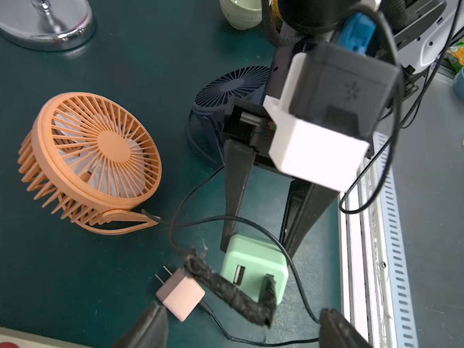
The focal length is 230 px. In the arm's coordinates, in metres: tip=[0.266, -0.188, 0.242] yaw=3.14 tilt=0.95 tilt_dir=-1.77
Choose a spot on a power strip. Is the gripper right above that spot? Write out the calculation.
Power strip: at (37, 347)
Spot straight below the gripper: (197, 313)
Offset right in the image ≈ -0.151 m
Offset up in the image ≈ -0.025 m
Image right, in the arm's axes = (cos(yaw), sin(yaw)) = (cos(3.14), sin(3.14)) = (-1.000, 0.002)
Image up, in the arm's axes = (-sin(yaw), cos(yaw)) = (-0.002, -1.000)
Move = offset right × image right + offset up × image up = -0.151 × (-1.000, 0.002) + (-0.025) × (-0.002, -1.000) = (0.151, 0.025) m
Target = tip + move = (0.266, -0.188) + (0.151, 0.025) = (0.417, -0.163) m
Distance to move = √(0.151² + 0.025²) = 0.153 m
Lined up (within 0.02 m)? 0.153 ≥ 0.02, so no
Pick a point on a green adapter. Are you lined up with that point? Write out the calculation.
Green adapter: at (252, 258)
Spot straight below the gripper: (197, 313)
Offset right in the image ≈ 0.016 m
Offset up in the image ≈ 0.031 m
Image right, in the arm's axes = (cos(yaw), sin(yaw)) = (cos(3.14), sin(3.14)) = (-1.000, 0.002)
Image up, in the arm's axes = (-sin(yaw), cos(yaw)) = (-0.002, -1.000)
Move = offset right × image right + offset up × image up = 0.016 × (-1.000, 0.002) + 0.031 × (-0.002, -1.000) = (-0.016, -0.031) m
Target = tip + move = (0.266, -0.188) + (-0.016, -0.031) = (0.250, -0.219) m
Distance to move = √((-0.016)² + (-0.031)²) = 0.035 m
Lined up (within 0.02 m)? 0.035 ≥ 0.02, so no
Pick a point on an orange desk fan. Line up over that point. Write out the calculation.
Orange desk fan: at (88, 160)
Spot straight below the gripper: (197, 313)
Offset right in the image ≈ -0.123 m
Offset up in the image ≈ 0.127 m
Image right, in the arm's axes = (cos(yaw), sin(yaw)) = (cos(3.14), sin(3.14)) = (-1.000, 0.002)
Image up, in the arm's axes = (-sin(yaw), cos(yaw)) = (-0.002, -1.000)
Move = offset right × image right + offset up × image up = -0.123 × (-1.000, 0.002) + 0.127 × (-0.002, -1.000) = (0.123, -0.127) m
Target = tip + move = (0.266, -0.188) + (0.123, -0.127) = (0.389, -0.315) m
Distance to move = √(0.123² + (-0.127)²) = 0.177 m
Lined up already (within 0.02 m)? 0.177 ≥ 0.02, so no
